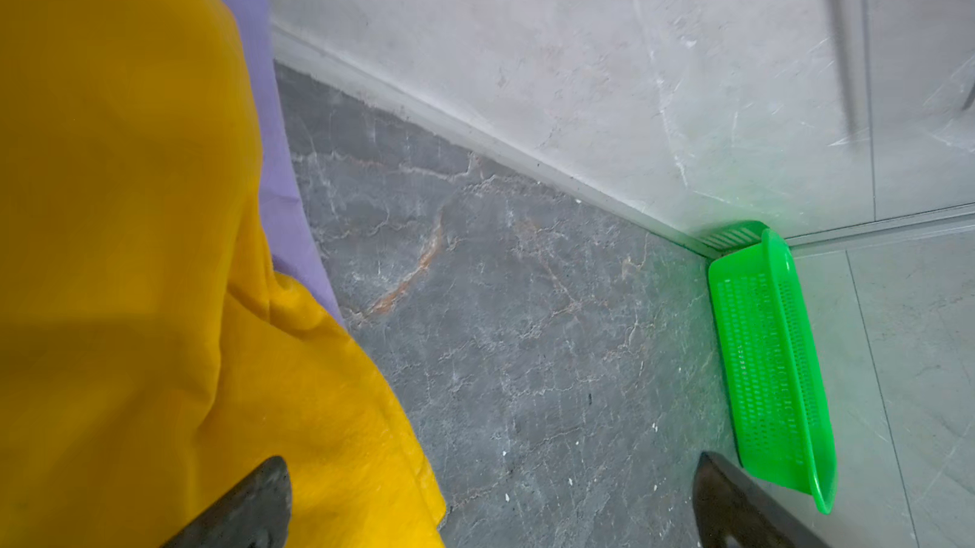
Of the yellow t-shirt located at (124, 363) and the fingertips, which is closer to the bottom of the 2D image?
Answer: the fingertips
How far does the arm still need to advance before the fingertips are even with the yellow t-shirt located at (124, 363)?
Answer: 1.3 cm
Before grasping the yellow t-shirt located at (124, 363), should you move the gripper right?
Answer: nope
